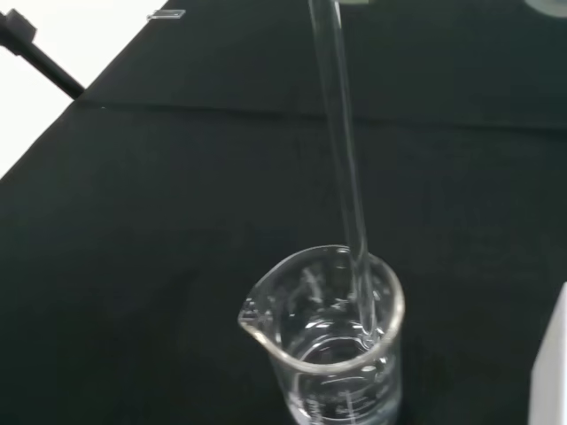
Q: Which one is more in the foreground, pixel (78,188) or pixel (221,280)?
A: pixel (221,280)
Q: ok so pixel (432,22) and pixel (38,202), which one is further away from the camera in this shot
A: pixel (432,22)
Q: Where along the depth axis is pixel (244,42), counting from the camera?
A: about 606 millimetres
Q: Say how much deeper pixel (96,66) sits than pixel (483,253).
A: about 274 millimetres
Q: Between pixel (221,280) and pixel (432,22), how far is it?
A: about 363 millimetres
